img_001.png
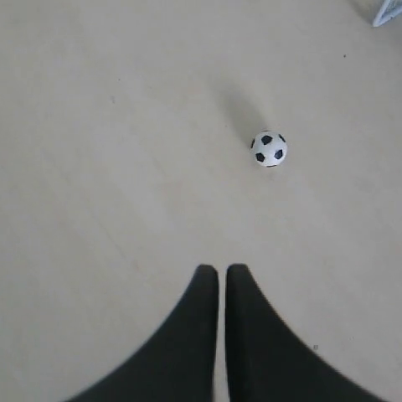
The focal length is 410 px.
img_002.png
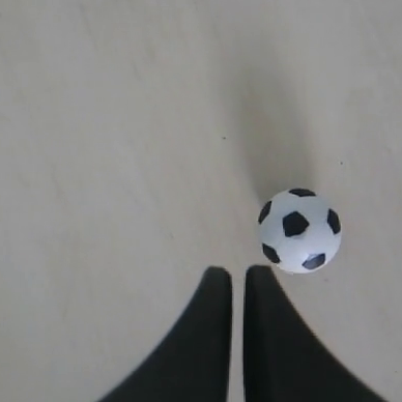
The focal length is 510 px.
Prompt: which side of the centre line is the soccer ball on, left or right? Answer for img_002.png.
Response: right

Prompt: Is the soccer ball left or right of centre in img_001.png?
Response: right

